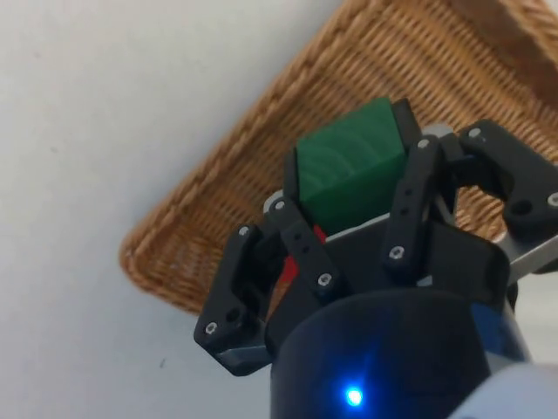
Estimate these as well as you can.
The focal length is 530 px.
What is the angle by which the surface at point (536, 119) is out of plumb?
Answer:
61°
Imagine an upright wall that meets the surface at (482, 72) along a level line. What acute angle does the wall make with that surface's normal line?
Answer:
2°
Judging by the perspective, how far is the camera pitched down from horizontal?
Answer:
54°
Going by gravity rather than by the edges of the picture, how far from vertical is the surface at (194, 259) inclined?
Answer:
22°
